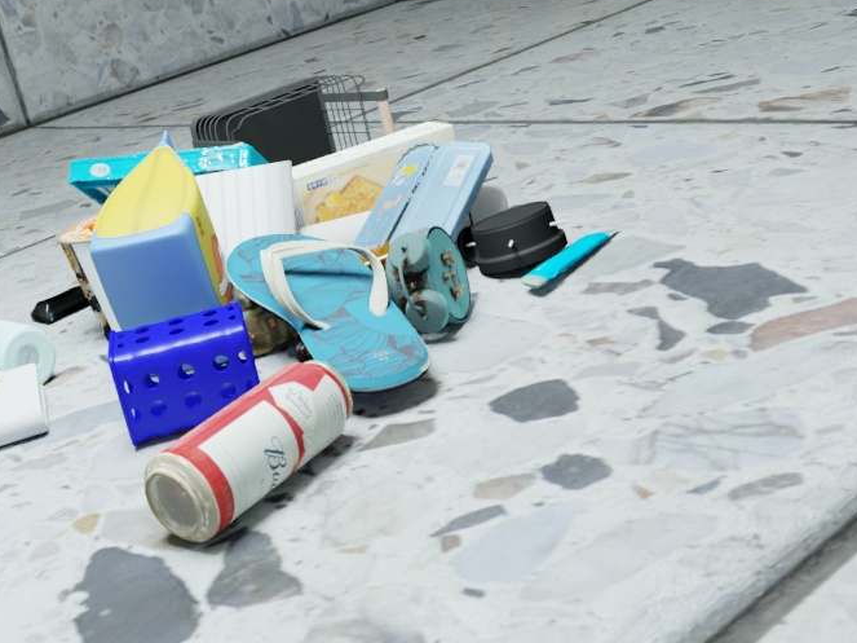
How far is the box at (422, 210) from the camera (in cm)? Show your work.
Edges: (448, 141), (381, 255)
True span parallel to the image plane ≈ 13.4 cm
Apparent span = √((448 − 381)² + (255 − 141)²) = 132 px
Focal length ≈ 1190 px
Depth = focal length × true span / apparent span = 1190 × 13.4 / 132 = 120.8 cm
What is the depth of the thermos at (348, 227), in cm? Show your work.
Edges: (307, 235), (505, 190)
True span parallel to the image plane ≈ 22.0 cm
Apparent span = √((505 − 307)² + (235 − 190)²) = 203 px
Depth = focal length × true span / apparent span = 1190 × 22.0 / 203 = 129.0 cm
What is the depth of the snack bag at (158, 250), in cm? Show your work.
Edges: (156, 145), (201, 312)
True span parallel to the image plane ≈ 16.8 cm
Apparent span = √((201 − 156)² + (312 − 145)²) = 173 px
Depth = focal length × true span / apparent span = 1190 × 16.8 / 173 = 115.6 cm
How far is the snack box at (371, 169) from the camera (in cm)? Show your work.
Edges: (293, 194), (454, 138)
True span parallel to the image plane ≈ 19.7 cm
Apparent span = √((454 − 293)² + (194 − 138)²) = 170 px
Depth = focal length × true span / apparent span = 1190 × 19.7 / 170 = 137.9 cm
